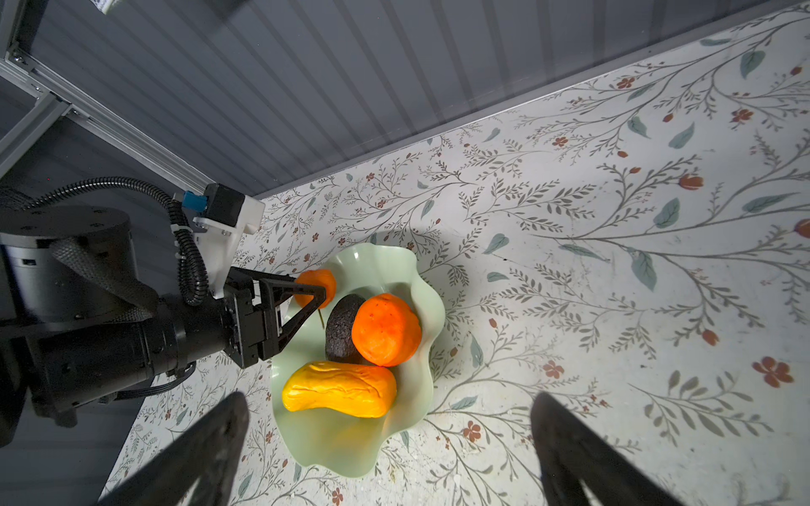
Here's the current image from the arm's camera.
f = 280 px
If you compare how far the fruit bowl at 372,272 and the yellow oblong fruit at 339,389 are from the gripper's fingertips, which one is closer?
A: the fruit bowl
B: the yellow oblong fruit
Answer: B
do the fingertips overshoot the blackish avocado at 344,328 when the gripper goes 49cm forward?
A: No
B: Yes
Answer: B
Are the jaws located right of the blackish avocado at 344,328 in this frame?
A: Yes
B: No
Answer: A
